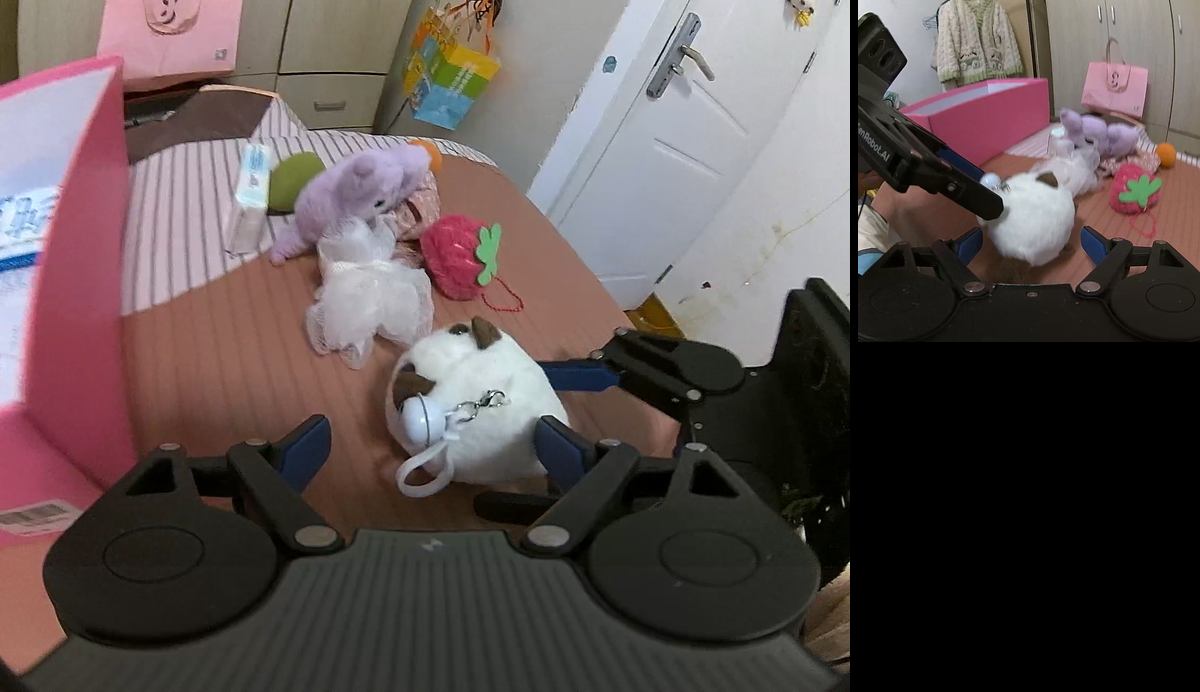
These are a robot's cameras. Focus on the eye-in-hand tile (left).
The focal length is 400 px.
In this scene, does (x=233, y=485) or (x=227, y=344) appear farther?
(x=227, y=344)

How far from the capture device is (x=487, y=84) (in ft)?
2.383

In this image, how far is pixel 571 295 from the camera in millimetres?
337

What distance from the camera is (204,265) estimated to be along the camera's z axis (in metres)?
0.224

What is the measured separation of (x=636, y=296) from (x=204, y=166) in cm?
152.1

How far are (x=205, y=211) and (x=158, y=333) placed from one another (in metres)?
0.113

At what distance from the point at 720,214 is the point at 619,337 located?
139.7 centimetres

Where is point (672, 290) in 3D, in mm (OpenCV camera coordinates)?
(986, -157, 1393)

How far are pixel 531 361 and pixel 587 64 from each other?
640mm

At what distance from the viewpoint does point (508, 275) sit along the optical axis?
0.319m

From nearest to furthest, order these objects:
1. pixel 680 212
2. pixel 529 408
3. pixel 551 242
pixel 529 408 < pixel 551 242 < pixel 680 212

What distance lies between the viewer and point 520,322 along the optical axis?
0.287 meters

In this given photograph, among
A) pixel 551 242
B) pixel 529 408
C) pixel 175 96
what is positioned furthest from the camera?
pixel 175 96

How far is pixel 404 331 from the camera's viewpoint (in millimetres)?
219

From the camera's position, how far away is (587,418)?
249mm

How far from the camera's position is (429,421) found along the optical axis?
5.53 inches

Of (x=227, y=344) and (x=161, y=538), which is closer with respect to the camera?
(x=161, y=538)

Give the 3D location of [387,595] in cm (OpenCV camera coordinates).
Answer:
(-0.6, 3.6, 4.5)

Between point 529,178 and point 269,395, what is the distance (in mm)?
686

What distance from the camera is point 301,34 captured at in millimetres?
770

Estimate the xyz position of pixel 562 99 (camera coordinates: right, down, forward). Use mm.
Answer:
(240, -416, 605)

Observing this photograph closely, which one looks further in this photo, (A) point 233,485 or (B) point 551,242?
(B) point 551,242

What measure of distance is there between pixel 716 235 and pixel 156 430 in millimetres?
1622
